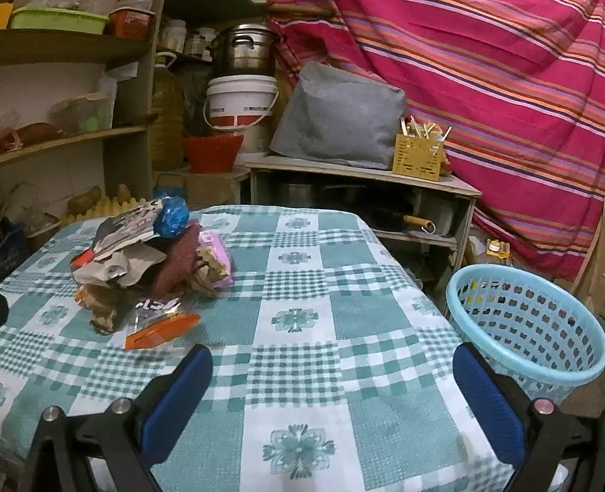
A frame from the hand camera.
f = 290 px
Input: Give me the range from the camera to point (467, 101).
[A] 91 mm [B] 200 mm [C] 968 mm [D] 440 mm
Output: C
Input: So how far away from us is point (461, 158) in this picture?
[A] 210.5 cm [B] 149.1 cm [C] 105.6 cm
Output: C
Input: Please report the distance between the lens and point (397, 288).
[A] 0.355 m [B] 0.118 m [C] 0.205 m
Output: A
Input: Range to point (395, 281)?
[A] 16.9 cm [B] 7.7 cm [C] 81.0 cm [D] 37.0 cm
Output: D
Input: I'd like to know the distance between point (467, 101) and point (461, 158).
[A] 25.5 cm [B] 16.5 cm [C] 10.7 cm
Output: A
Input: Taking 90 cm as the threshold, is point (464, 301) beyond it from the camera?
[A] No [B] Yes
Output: A
